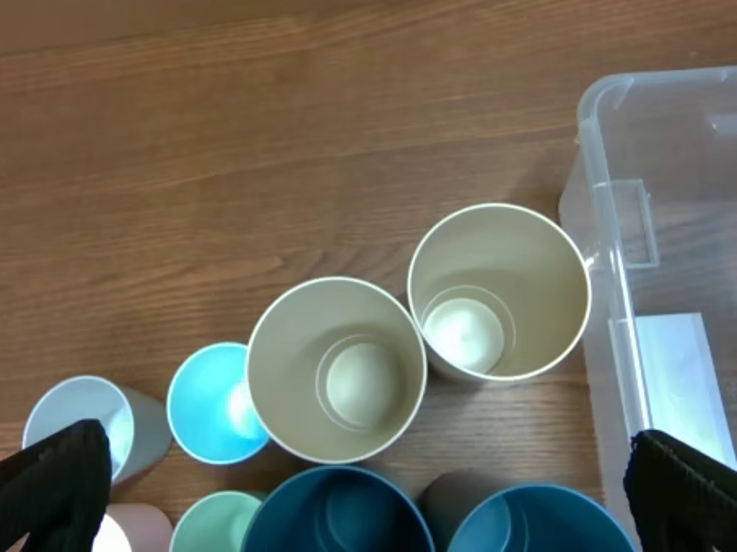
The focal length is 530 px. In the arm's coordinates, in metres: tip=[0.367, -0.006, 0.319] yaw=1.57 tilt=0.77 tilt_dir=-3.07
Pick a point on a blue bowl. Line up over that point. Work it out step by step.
Blue bowl: pixel (220, 435)
Spot straight below the gripper: (396, 435)
Error right in the image: about -0.127 m
Error up in the image: about -0.003 m
Image right, in the arm's axes = (cos(yaw), sin(yaw)) = (cos(1.57), sin(1.57)) = (0.001, 1.000)
Image up, in the arm's axes = (-sin(yaw), cos(yaw)) = (-1.000, 0.001)
Move = error right * image right + error up * image up = -0.127 * (0.001, 1.000) + (-0.003) * (-1.000, 0.001) = (0.003, -0.127) m
Goal = tip + move = (0.367, -0.006) + (0.003, -0.127) = (0.370, -0.133) m
Distance to move = sqrt(0.003^2 + (-0.127)^2) = 0.127 m
Lined up before the move (within 0.02 m)? 0.127 >= 0.02, so no
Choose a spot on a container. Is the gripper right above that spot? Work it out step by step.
Container: pixel (723, 150)
Spot straight below the gripper: (396, 435)
Error right in the image: about 0.235 m
Error up in the image: about 0.195 m
Image right, in the arm's axes = (cos(yaw), sin(yaw)) = (cos(1.57), sin(1.57)) = (0.001, 1.000)
Image up, in the arm's axes = (-sin(yaw), cos(yaw)) = (-1.000, 0.001)
Move = error right * image right + error up * image up = 0.235 * (0.001, 1.000) + 0.195 * (-1.000, 0.001) = (-0.195, 0.235) m
Goal = tip + move = (0.367, -0.006) + (-0.195, 0.235) = (0.172, 0.229) m
Distance to move = sqrt((-0.195)^2 + 0.235^2) = 0.305 m
Lined up (within 0.02 m)? 0.305 >= 0.02, so no
